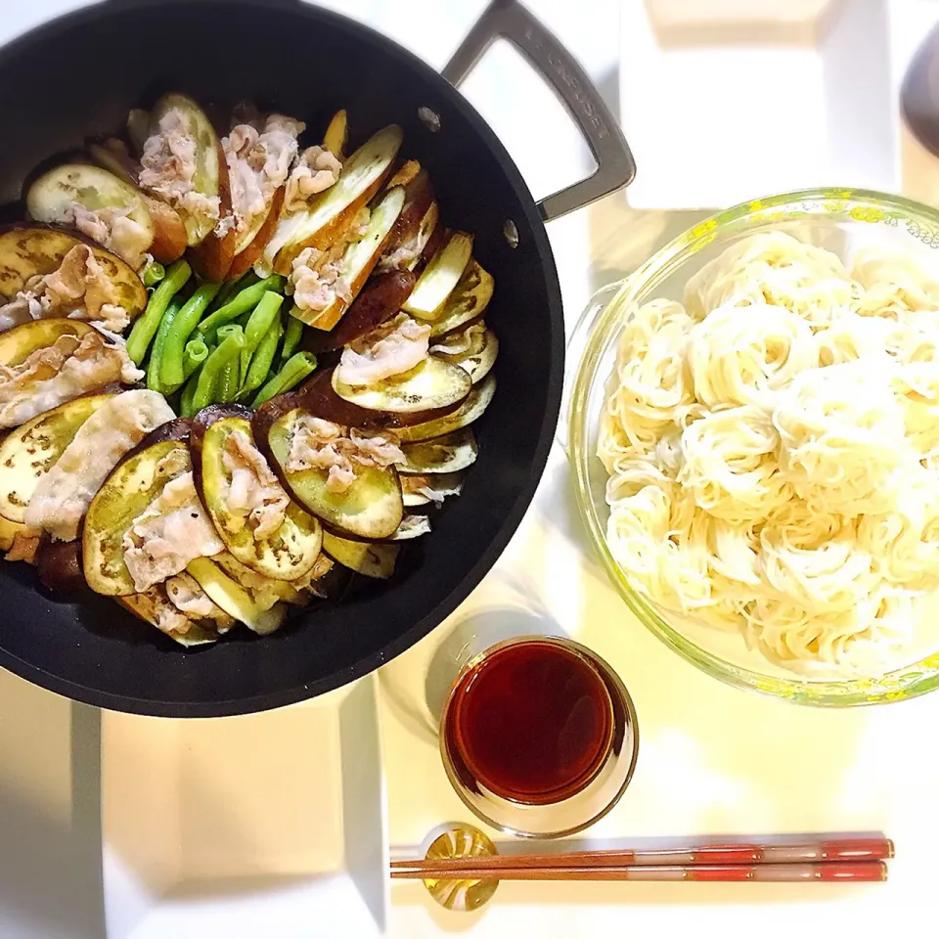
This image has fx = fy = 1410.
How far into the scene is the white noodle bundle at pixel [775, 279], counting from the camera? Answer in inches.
roughly 22.9 in
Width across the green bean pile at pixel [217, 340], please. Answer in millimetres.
roughly 78 mm
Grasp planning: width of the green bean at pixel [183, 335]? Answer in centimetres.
roughly 0.8 cm
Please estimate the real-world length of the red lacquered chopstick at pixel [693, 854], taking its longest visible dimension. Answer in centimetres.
roughly 22.5 cm
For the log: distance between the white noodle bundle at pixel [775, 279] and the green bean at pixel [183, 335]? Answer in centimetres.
roughly 24.8 cm
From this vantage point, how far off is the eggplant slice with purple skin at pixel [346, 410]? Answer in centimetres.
roughly 58.0 cm
